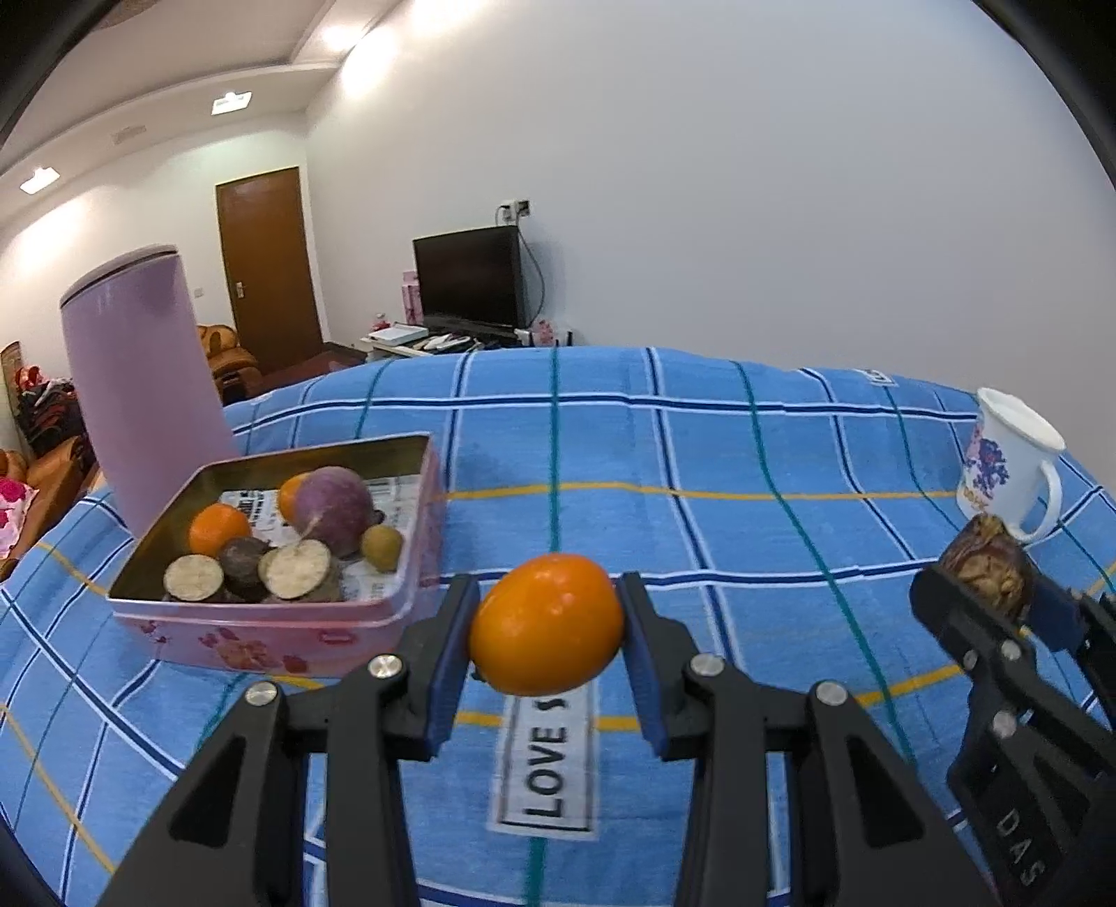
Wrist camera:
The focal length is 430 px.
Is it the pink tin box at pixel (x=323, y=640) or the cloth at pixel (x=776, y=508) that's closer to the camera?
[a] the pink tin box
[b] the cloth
[a] the pink tin box
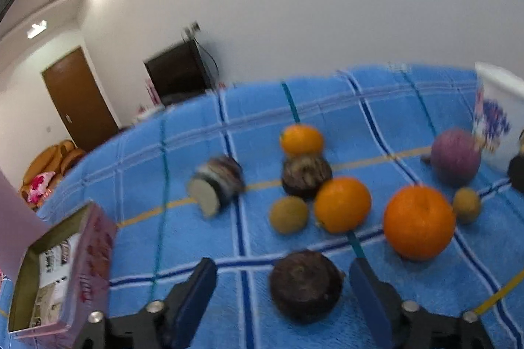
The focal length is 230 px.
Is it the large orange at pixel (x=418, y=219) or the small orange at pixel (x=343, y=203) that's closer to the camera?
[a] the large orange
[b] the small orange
[a] the large orange
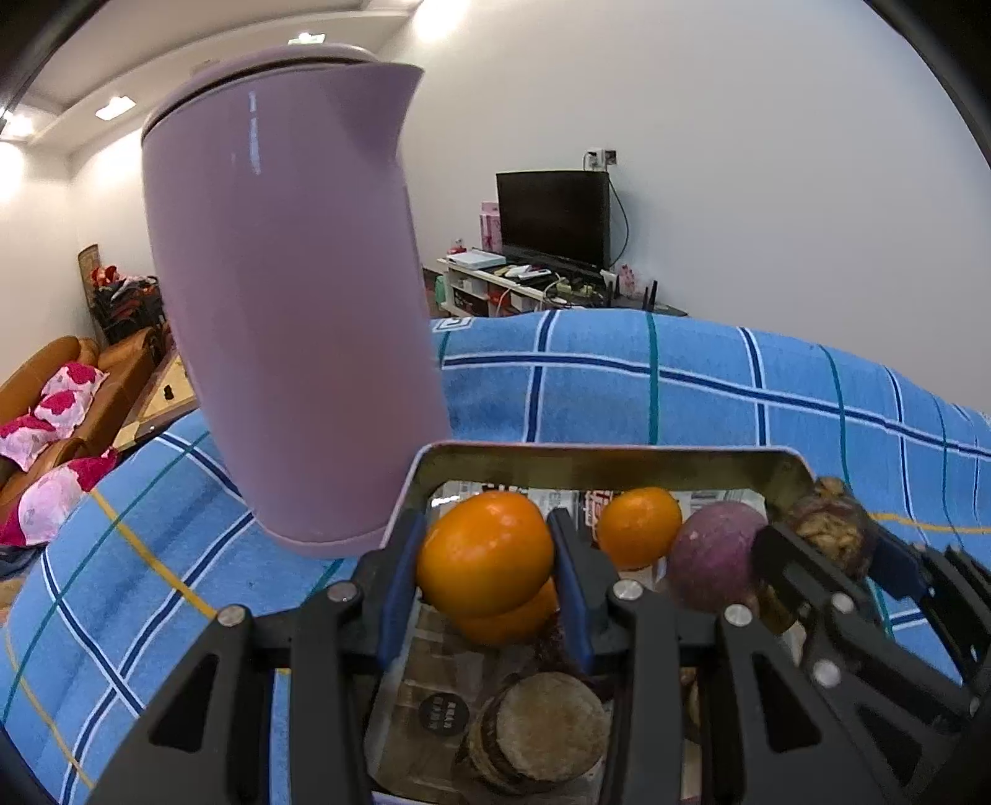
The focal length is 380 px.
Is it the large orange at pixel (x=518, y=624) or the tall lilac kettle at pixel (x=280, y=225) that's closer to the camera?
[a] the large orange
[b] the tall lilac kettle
[b] the tall lilac kettle
